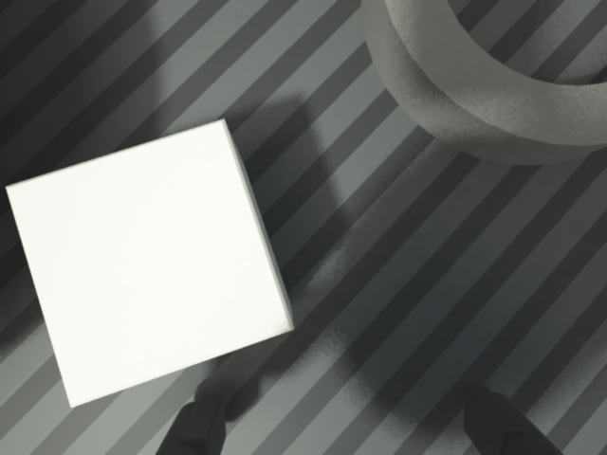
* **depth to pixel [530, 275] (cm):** 13.4
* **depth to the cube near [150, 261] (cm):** 8.3
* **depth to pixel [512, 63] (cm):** 14.0
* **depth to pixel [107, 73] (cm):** 13.3
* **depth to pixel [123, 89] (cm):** 13.3
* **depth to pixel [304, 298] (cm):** 13.0
